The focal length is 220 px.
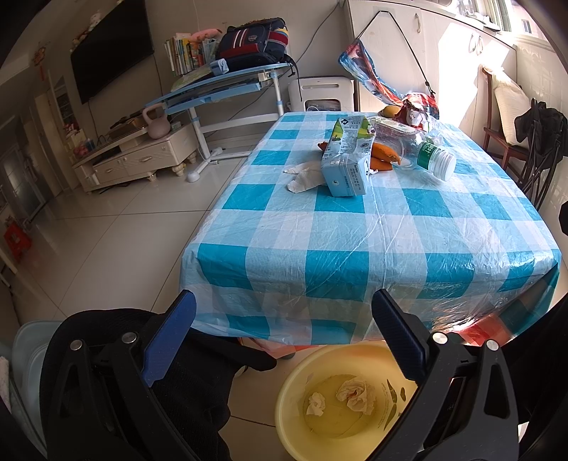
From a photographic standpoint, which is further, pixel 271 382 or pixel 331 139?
pixel 271 382

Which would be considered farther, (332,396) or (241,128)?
(241,128)

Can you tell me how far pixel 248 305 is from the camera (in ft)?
0.766

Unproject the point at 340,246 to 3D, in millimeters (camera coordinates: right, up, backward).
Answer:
(51, -14, -189)

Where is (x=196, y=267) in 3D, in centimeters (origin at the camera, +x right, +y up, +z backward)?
(-9.2, -3.9, -21.9)

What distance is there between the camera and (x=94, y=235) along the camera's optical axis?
3.604ft

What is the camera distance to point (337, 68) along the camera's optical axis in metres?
1.049

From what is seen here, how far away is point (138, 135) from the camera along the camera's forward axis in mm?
1198

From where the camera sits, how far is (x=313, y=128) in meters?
0.436

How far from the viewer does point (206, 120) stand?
1.420m

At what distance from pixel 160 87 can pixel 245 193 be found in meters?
1.713

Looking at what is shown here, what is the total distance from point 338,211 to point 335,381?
15.54 inches

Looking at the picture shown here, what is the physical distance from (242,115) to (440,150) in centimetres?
142.0

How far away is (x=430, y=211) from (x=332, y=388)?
432mm

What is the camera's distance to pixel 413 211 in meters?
0.210

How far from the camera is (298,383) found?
276 mm

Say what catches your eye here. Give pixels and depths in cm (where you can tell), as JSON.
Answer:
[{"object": "milk carton", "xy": [346, 156], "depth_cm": 21.2}, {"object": "crumpled tissue", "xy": [305, 175], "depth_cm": 27.0}, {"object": "blue desk", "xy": [220, 88], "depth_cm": 88.2}, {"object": "yellow bucket", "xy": [291, 401], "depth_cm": 25.7}, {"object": "clear plastic bottle", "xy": [422, 150]}, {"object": "blue-checked table", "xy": [355, 227], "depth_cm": 20.5}]

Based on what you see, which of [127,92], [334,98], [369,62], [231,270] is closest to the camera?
[231,270]
